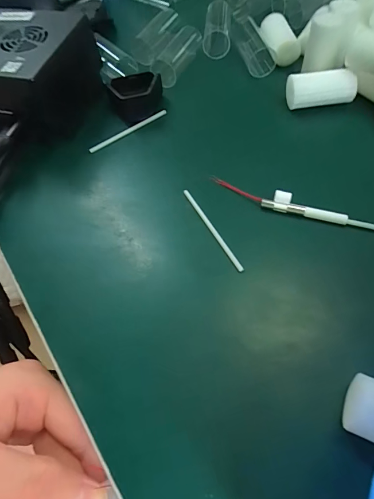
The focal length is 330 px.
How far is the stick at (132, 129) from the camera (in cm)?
22.7
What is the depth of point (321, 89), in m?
0.209
